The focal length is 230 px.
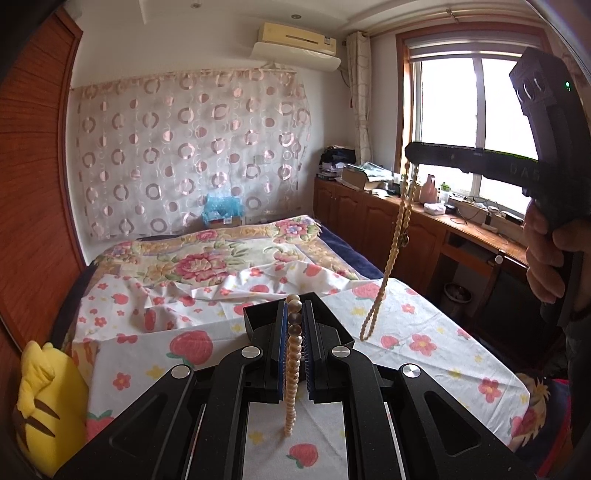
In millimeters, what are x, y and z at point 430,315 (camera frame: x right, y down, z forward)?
(290, 138, 409)

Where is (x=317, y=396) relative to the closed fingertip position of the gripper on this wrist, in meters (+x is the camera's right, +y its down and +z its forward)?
(0.008, 0.014, -0.065)

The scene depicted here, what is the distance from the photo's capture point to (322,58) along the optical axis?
5.260 feet

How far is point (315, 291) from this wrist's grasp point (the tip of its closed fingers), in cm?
74.6

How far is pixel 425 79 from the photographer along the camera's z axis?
4.464ft

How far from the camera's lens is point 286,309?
4.54 inches

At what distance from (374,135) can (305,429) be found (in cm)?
233.4

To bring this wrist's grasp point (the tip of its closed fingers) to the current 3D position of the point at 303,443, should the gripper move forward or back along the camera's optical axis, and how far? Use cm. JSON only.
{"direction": "forward", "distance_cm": 7.0}

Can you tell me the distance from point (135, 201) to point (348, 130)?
2287 millimetres

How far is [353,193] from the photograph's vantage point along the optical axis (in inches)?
73.24

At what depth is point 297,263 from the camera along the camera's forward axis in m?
1.01

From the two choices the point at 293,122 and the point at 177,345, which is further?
the point at 293,122

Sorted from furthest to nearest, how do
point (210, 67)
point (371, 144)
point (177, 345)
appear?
1. point (371, 144)
2. point (210, 67)
3. point (177, 345)

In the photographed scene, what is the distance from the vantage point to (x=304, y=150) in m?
2.14

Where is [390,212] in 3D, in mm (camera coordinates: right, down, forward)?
(694, -279, 1537)

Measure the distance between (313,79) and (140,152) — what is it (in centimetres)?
179.8

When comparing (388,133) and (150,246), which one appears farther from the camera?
(388,133)

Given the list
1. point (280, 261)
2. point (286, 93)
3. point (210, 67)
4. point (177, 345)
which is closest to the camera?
point (177, 345)

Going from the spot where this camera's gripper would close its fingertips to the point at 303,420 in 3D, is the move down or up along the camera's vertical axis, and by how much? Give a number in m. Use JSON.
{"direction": "down", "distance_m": 0.181}

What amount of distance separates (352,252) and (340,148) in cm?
132.3

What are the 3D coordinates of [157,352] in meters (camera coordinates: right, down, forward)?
(-0.229, 0.168, 0.302)

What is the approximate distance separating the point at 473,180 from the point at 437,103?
29.60 inches

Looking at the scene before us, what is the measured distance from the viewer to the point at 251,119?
179.1 cm

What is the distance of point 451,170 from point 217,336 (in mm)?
1948

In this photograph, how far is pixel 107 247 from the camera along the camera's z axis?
155.5 cm

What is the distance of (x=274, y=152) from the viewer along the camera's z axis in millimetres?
2009
